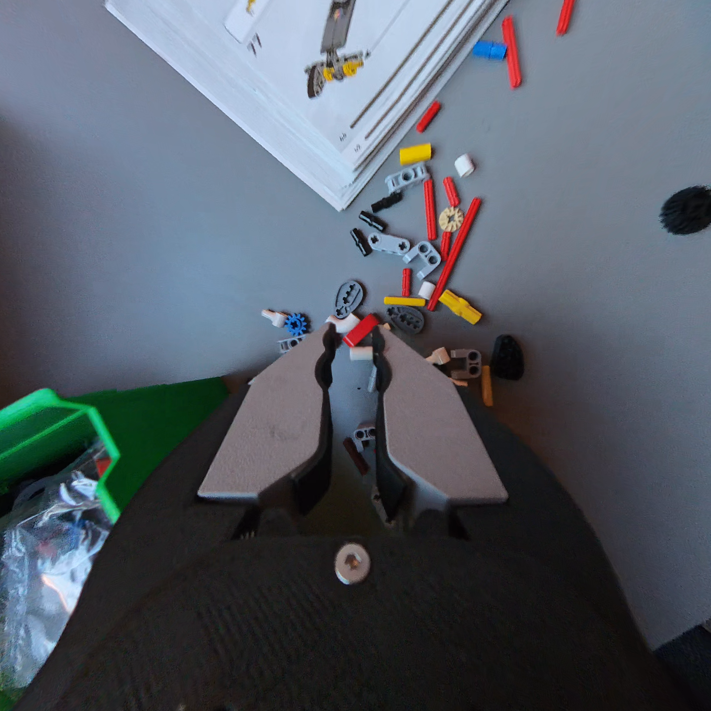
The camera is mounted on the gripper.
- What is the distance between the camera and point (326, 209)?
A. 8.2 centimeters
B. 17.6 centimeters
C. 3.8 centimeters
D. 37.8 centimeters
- B.
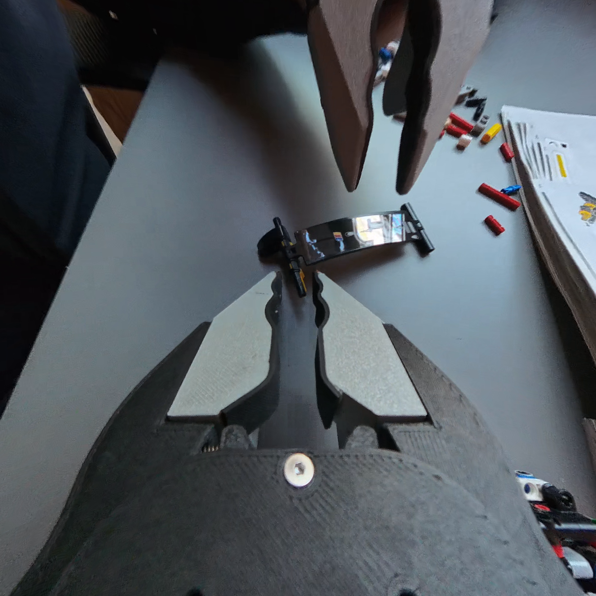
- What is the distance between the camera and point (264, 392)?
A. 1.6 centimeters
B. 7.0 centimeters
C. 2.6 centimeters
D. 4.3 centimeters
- B.
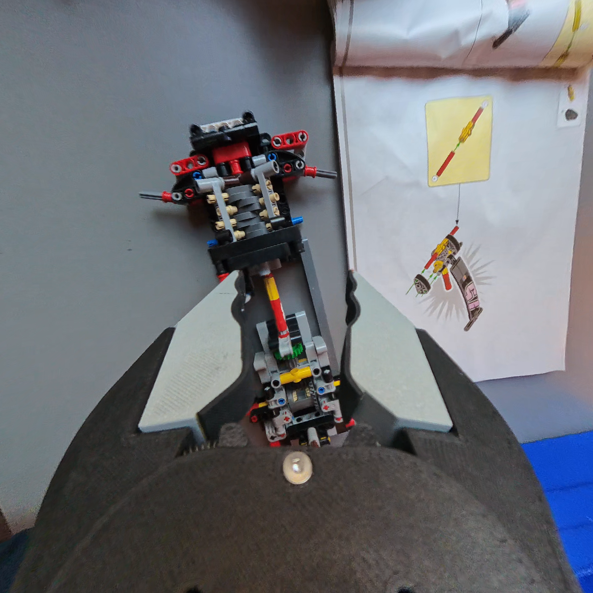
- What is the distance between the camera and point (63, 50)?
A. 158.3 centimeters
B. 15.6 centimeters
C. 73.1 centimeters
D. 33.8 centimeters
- B.
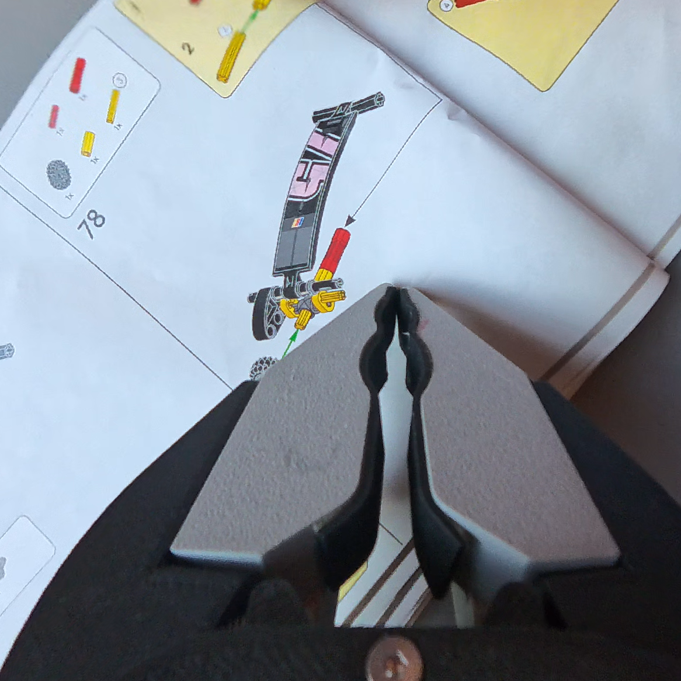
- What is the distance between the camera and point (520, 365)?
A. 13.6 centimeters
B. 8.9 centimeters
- A.
